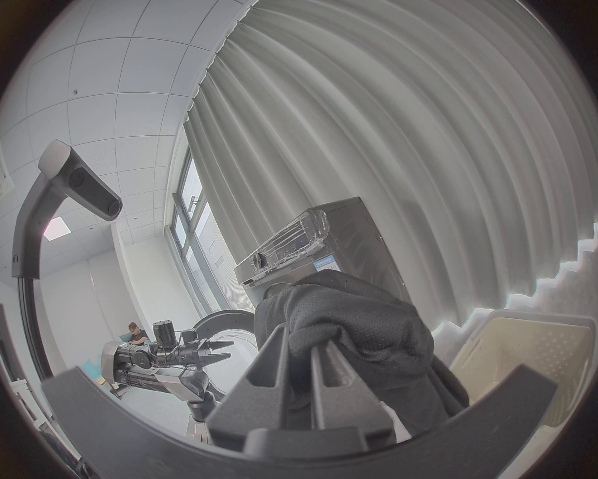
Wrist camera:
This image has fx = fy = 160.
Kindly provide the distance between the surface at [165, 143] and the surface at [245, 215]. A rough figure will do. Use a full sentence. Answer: A string stretched from the surface at [165, 143] to the surface at [245, 215] would measure 190 cm.
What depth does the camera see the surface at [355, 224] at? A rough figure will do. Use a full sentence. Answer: In camera coordinates, the surface at [355, 224] has a depth of 54 cm.
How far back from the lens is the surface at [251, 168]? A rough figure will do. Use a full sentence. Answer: Along the camera's viewing axis, the surface at [251, 168] is 109 cm out.
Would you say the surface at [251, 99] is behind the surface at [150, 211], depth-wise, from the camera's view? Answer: no
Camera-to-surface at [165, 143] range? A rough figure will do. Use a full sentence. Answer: The camera sees the surface at [165, 143] at a depth of 164 cm.
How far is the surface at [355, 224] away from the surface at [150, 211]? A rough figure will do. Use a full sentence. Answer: Measured in 3D, the distance from the surface at [355, 224] to the surface at [150, 211] is 385 cm.
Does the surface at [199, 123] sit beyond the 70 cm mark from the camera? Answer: yes
